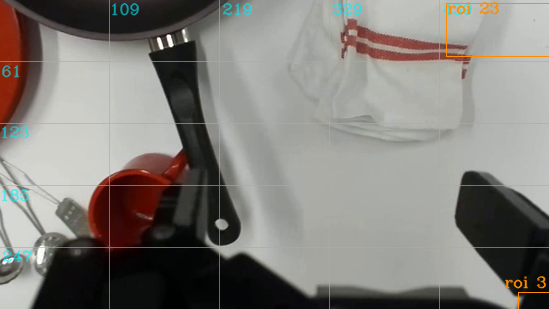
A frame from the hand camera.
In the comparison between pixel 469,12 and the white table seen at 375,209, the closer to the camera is pixel 469,12.
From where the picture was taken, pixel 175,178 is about 16.4 inches away.
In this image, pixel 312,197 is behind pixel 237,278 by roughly 16.0 inches.
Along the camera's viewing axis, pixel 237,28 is 17.7 inches out.
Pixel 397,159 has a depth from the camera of 19.3 inches.
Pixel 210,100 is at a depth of 18.4 inches.
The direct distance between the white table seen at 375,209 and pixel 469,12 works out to 8.5 inches.
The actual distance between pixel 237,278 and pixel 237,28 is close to 15.3 inches.
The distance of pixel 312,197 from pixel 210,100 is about 5.9 inches.
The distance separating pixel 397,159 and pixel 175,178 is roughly 9.1 inches.
